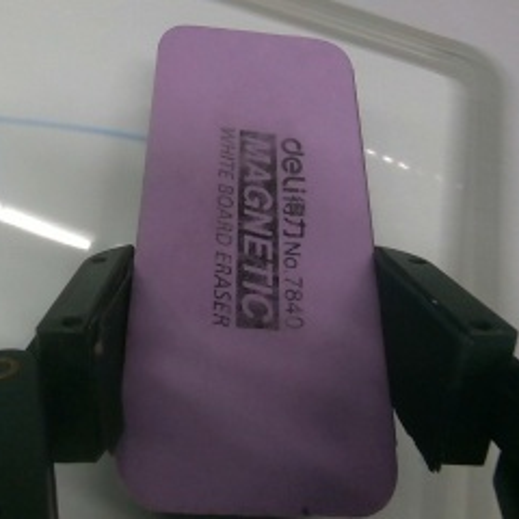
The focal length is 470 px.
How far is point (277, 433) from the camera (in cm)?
7.7
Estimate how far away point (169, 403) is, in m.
0.078
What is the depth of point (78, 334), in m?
0.064
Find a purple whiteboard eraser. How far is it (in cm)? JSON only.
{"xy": [258, 435], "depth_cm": 7.7}
